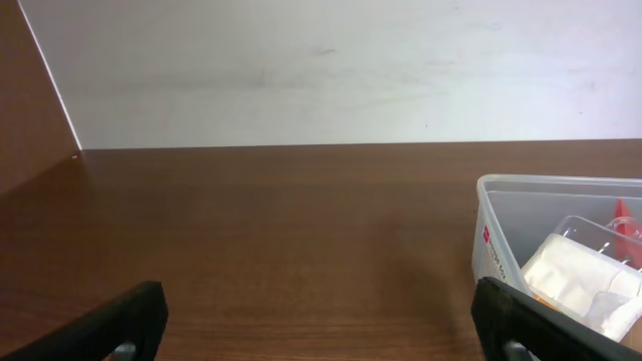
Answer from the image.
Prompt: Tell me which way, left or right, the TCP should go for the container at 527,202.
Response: Going by the photo, right.

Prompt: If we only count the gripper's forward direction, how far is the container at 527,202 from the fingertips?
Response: Roughly 187 millimetres ahead of the tips.

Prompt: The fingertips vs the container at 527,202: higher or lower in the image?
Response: In the image, the fingertips appear lower than the container at 527,202.

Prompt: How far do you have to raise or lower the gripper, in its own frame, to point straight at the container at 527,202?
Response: Shift 75 millimetres down.

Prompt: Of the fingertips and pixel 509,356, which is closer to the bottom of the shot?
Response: Pixel 509,356 is nearer the bottom of the shot than the fingertips.

